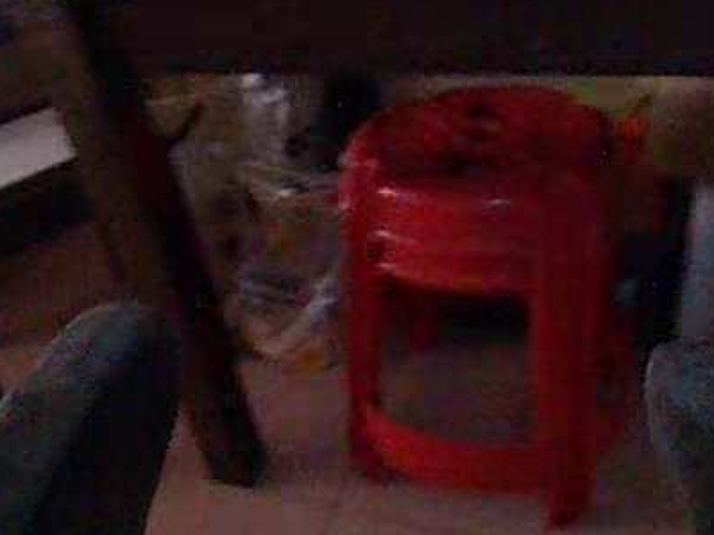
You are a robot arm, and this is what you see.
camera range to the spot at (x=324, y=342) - 121.2 cm
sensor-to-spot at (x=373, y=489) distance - 102.0 cm
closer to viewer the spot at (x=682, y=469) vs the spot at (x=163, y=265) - the spot at (x=682, y=469)
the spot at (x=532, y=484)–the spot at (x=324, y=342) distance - 45.3 cm
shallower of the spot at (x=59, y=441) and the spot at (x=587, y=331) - the spot at (x=59, y=441)
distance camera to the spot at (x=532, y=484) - 87.7 cm
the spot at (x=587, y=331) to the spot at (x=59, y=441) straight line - 74.2 cm
